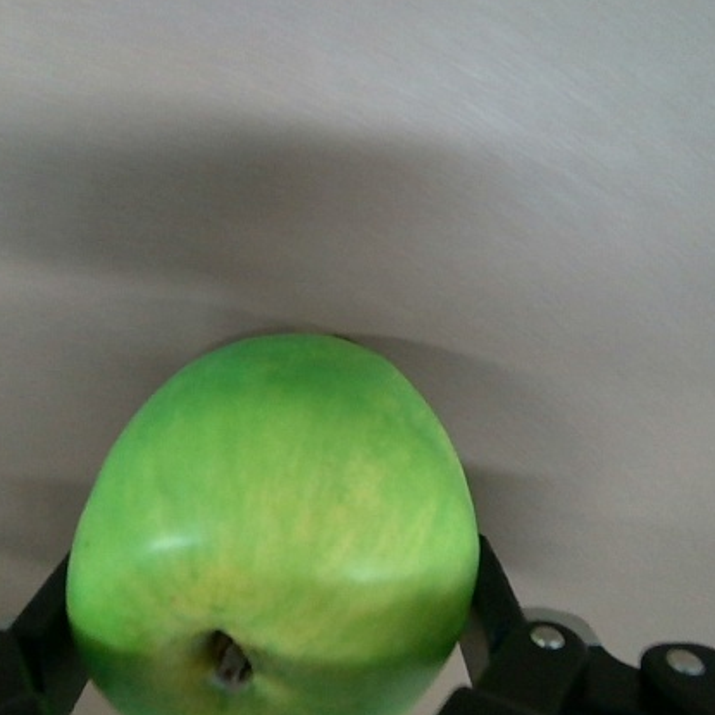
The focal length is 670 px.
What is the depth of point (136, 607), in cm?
10.4
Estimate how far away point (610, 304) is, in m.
0.155
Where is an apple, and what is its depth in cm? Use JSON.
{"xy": [274, 557], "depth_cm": 10.0}
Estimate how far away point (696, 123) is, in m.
0.144
